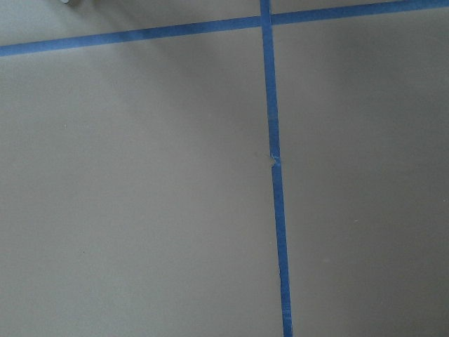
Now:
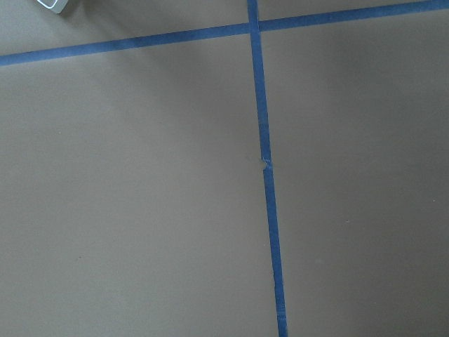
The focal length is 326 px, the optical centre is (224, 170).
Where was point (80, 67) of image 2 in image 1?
[87, 58]
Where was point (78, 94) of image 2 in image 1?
[84, 86]
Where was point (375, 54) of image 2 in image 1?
[389, 50]
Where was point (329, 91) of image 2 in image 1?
[341, 88]
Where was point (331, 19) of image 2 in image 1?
[345, 13]
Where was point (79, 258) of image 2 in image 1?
[83, 252]
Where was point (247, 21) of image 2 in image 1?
[259, 14]
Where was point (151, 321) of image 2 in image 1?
[155, 317]
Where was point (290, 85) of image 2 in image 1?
[302, 80]
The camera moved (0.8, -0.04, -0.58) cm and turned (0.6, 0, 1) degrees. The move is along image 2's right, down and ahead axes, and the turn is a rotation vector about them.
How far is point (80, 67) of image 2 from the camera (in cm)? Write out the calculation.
Same point in image 1: (87, 58)
Lens distortion: small
With the camera's turn undone = (87, 58) rotated by (-0.6, 0, -1) degrees = (86, 64)
Disparity in x = 86 - 80 = 6 px, too small to triangulate
Depth: about 33.2 cm
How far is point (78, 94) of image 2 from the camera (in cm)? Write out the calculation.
Same point in image 1: (84, 86)
Lens distortion: small
With the camera's turn undone = (84, 86) rotated by (-0.6, 0, -1) degrees = (83, 92)
Disparity in x = 83 - 78 = 5 px, too small to triangulate
Depth: about 33.6 cm
